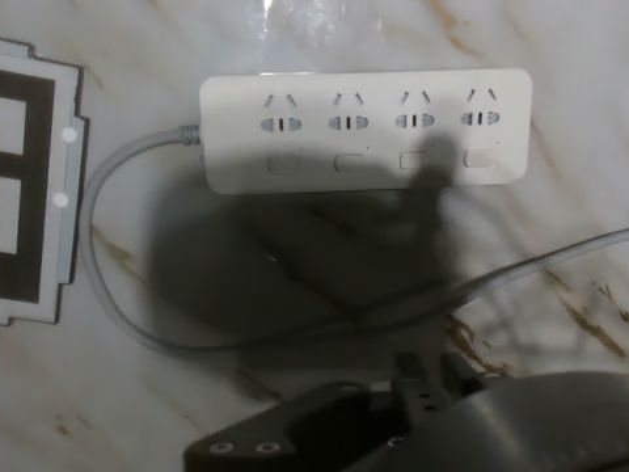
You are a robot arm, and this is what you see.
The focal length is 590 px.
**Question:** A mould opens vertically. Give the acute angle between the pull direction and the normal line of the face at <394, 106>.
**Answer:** 1°

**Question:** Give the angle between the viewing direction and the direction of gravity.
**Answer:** 16°

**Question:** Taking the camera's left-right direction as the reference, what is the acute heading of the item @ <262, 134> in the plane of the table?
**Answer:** 2°

